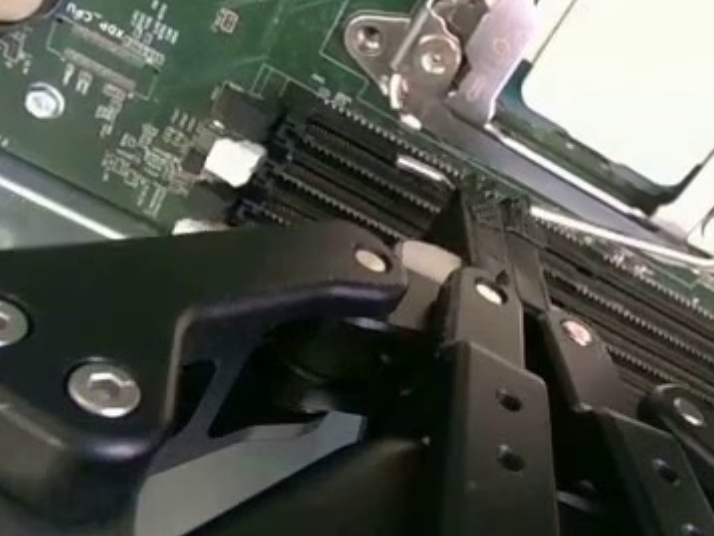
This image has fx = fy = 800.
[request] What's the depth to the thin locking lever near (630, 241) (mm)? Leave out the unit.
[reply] 168
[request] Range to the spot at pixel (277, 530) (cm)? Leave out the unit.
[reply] 7.0
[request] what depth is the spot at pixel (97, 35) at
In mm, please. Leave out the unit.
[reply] 161
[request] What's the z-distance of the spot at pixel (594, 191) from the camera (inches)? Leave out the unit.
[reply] 6.2
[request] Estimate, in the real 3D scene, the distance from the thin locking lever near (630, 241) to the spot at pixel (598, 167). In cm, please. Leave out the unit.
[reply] 2.1
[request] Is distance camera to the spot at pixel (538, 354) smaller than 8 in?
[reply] yep
